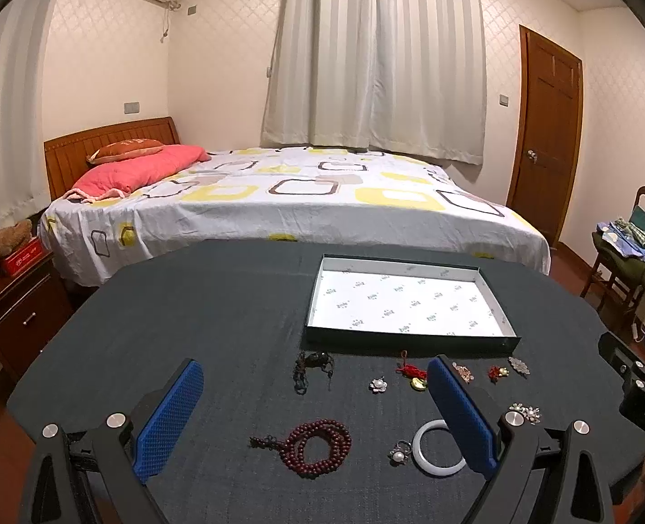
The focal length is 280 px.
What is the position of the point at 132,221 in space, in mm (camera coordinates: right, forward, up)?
(-639, 773, 152)

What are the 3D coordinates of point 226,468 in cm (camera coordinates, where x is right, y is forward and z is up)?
(-9.6, 20.8, -20.4)

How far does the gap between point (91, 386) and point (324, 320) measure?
14.75 inches

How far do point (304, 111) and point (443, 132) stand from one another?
1.028m

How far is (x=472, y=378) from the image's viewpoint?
31.3 cm

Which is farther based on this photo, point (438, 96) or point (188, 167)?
point (438, 96)

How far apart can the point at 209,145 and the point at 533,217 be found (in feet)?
9.579

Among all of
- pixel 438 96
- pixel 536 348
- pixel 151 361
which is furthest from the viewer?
pixel 438 96

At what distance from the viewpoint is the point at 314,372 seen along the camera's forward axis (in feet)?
1.089

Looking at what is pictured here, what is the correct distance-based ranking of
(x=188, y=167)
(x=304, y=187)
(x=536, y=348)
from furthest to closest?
1. (x=188, y=167)
2. (x=304, y=187)
3. (x=536, y=348)

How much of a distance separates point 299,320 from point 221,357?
13.5 centimetres

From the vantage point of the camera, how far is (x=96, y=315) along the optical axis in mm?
394

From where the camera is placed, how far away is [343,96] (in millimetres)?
1732

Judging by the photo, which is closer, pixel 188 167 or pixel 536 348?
pixel 536 348

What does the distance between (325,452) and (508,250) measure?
75.9cm

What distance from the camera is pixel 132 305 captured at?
0.435 metres

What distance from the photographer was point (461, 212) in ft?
2.334

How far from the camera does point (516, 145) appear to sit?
5.790 feet

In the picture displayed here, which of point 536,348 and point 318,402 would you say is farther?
point 536,348

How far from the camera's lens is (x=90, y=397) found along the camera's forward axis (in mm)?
243

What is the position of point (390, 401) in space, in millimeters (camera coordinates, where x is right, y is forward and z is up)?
(83, 293, -164)

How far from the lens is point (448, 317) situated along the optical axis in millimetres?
428

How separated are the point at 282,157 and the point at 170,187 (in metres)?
0.758
